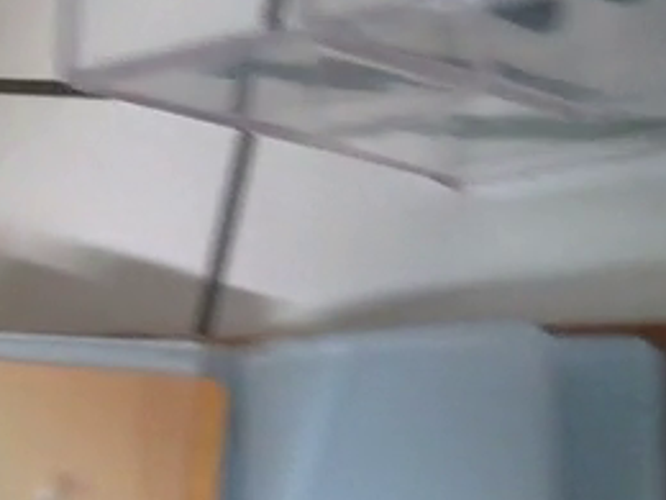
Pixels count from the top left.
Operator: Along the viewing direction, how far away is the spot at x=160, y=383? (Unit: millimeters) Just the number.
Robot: 163
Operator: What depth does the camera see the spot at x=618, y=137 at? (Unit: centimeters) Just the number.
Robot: 15.4
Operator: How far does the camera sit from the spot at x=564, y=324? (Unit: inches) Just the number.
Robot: 6.0
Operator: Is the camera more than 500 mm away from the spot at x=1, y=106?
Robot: No.
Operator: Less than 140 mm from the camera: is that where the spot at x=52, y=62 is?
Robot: No.
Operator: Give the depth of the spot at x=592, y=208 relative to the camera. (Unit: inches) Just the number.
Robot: 6.1
